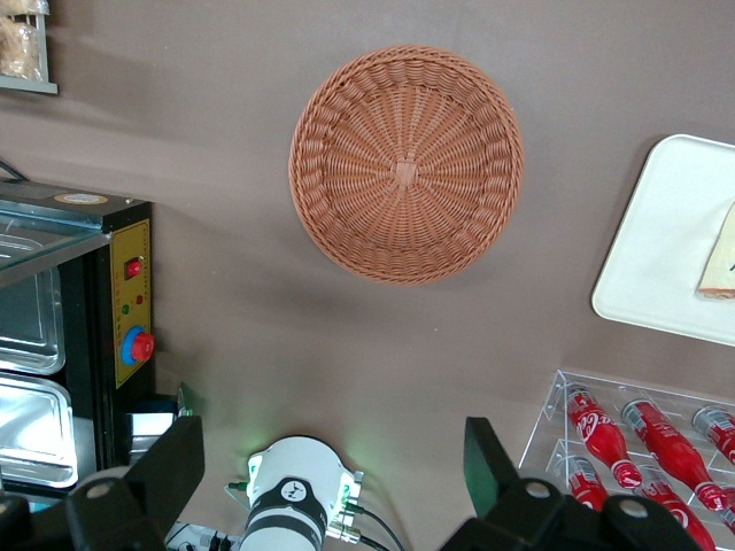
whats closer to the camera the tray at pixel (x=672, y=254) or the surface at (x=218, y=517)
The tray at pixel (x=672, y=254).
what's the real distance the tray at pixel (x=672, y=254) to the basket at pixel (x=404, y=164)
0.399 m.
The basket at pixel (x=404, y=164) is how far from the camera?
0.594 m.
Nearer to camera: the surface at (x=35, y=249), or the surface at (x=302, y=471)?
The surface at (x=35, y=249).
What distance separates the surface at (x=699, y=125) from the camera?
0.570 m.
